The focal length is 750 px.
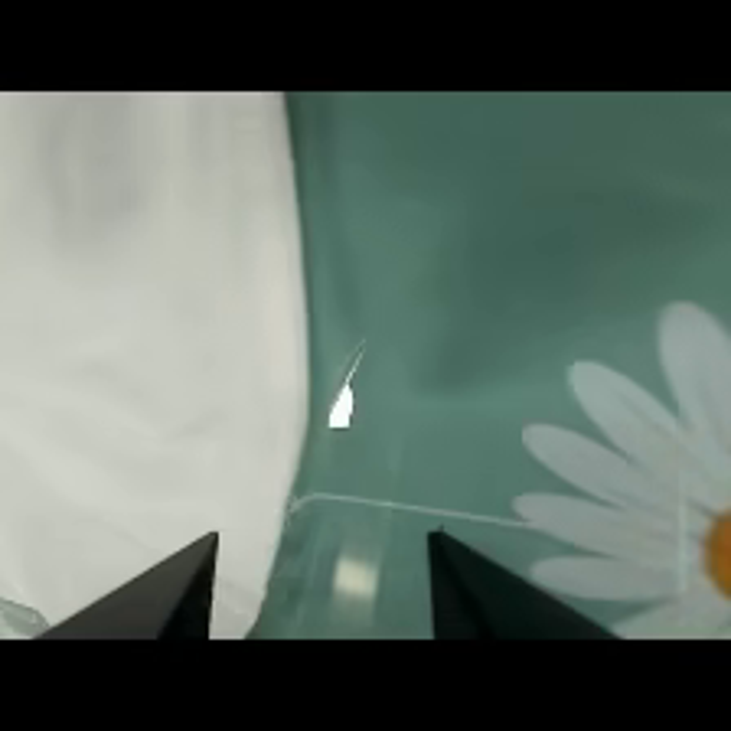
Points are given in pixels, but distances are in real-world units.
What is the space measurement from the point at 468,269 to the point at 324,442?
6.8 cm

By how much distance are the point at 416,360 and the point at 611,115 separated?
67mm

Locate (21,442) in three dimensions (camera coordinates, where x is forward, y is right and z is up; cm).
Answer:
(29.2, -11.5, -1.4)

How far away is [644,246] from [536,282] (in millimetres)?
22

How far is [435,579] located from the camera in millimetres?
188

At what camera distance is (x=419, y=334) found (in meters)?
0.17

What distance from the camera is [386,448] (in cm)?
19.8

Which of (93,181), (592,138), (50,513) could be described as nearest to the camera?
(592,138)

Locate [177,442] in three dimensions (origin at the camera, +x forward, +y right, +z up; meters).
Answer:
(0.246, -0.046, -0.012)

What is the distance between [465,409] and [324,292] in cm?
4.5

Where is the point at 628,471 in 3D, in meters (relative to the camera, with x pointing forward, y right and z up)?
(0.175, 0.073, -0.015)

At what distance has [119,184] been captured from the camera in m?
0.19

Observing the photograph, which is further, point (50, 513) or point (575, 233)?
point (50, 513)

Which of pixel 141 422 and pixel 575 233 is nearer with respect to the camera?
pixel 575 233

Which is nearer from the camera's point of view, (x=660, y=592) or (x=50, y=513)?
(x=660, y=592)

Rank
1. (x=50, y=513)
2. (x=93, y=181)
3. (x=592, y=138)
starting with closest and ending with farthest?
1. (x=592, y=138)
2. (x=93, y=181)
3. (x=50, y=513)

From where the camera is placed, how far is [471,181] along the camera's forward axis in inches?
5.92

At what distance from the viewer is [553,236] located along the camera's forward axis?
14.9cm

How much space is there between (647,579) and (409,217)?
0.11 meters

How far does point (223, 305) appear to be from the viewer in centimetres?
20.1

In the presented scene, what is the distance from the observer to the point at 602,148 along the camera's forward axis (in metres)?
0.14

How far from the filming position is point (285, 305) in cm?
19.1

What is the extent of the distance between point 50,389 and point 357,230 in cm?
14.3
